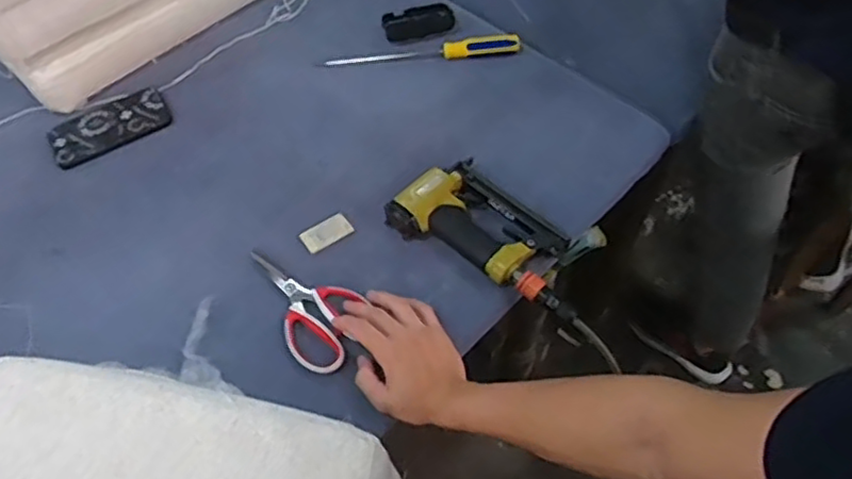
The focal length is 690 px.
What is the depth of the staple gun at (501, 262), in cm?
82.9
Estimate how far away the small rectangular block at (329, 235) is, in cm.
86.5
